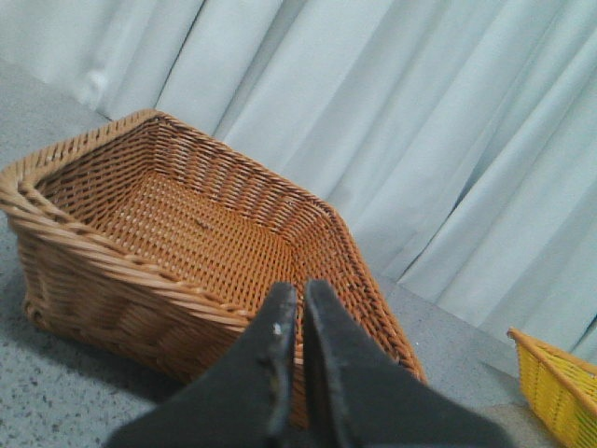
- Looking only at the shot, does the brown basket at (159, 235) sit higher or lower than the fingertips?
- Higher.
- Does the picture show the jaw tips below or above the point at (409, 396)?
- Above.
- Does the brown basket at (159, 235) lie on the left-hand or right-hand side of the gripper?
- Left.
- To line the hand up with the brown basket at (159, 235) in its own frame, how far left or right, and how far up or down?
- Left by 4.1 in and down by 2.9 in.
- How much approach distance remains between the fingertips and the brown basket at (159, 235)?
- 9.0 in.
